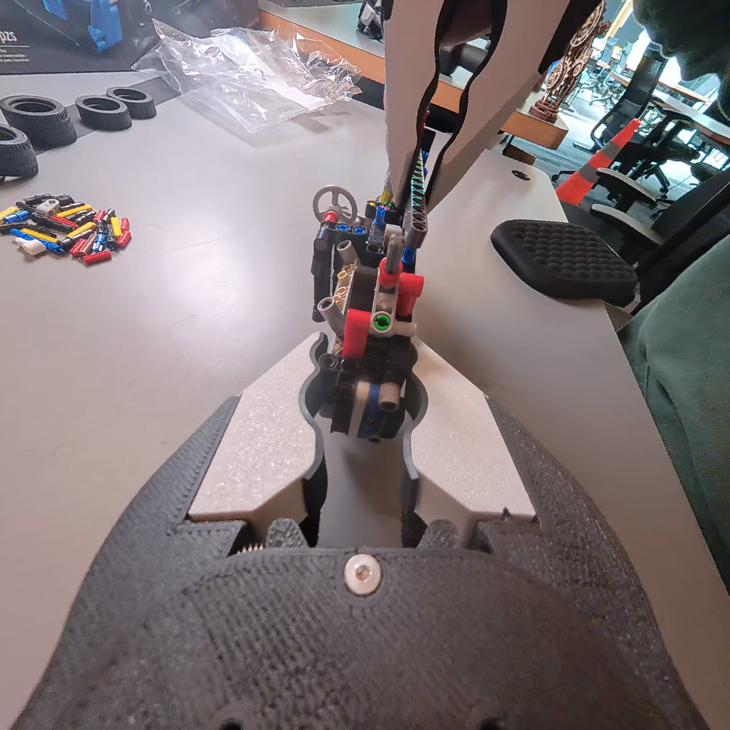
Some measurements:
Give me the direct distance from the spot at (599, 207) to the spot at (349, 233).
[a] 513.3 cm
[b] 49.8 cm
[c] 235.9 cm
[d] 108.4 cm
[d]
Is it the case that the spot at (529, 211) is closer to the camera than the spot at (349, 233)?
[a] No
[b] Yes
[a]
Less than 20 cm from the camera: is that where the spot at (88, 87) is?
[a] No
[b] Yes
[a]
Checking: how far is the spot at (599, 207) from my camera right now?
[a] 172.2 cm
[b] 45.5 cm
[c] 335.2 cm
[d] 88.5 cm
[d]
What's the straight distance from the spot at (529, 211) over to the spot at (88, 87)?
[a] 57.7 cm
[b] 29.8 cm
[a]
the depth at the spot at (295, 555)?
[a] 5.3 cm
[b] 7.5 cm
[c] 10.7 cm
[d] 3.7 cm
[a]
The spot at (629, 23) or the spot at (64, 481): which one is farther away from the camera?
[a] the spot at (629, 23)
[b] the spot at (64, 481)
[a]
